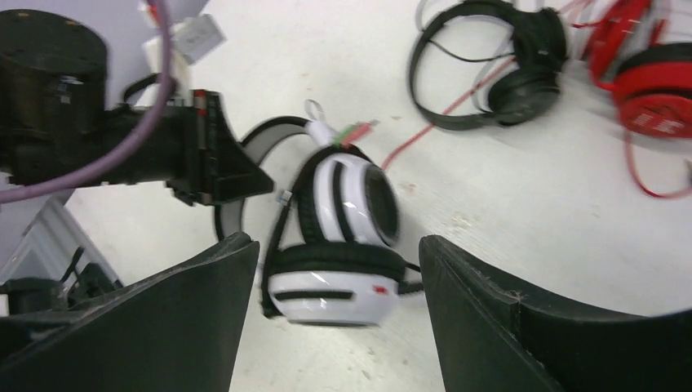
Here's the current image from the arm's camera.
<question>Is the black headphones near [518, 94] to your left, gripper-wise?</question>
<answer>No.</answer>
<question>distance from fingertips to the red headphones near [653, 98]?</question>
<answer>31.2 centimeters.</answer>
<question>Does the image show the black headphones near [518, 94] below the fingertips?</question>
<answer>No.</answer>
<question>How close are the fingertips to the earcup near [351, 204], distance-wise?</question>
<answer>9.8 centimeters.</answer>
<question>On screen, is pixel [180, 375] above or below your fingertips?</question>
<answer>Below.</answer>
